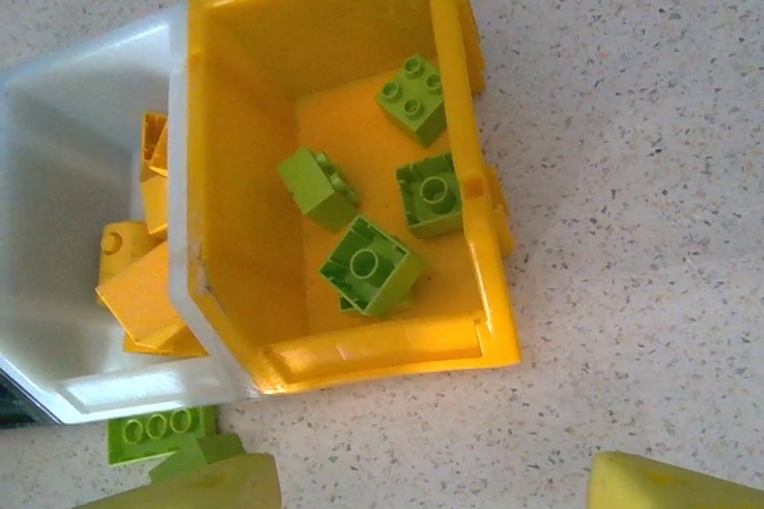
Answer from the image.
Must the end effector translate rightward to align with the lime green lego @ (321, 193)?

no

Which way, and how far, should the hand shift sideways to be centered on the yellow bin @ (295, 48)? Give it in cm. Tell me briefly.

7 centimeters left, roughly.

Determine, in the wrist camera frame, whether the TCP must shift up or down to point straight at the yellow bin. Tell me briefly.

Should be up.

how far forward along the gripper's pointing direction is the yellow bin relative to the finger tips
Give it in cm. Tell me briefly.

About 22 centimeters.

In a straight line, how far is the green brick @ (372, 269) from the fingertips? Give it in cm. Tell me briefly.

approx 14 centimeters

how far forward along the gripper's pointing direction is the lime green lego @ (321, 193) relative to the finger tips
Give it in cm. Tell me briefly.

Estimated 17 centimeters.

